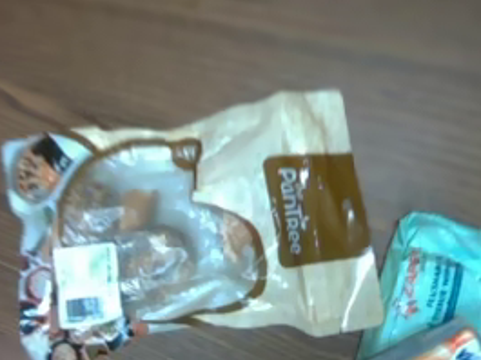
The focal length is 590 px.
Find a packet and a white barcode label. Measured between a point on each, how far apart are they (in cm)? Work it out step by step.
Packet: pixel (195, 222), depth ~ 37.2 cm
White barcode label: pixel (86, 264), depth ~ 36.0 cm
Difference in the image plane ~ 7.0 cm
Depth difference = 37.2 - 36.0 = 1.2 cm
Distance = sqrt(difference in the image plane**2 + depth difference**2) = sqrt(7.0**2 + 1.2**2) = 7.1 cm
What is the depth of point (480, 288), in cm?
35.5
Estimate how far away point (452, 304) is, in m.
0.353
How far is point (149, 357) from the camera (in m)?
0.379
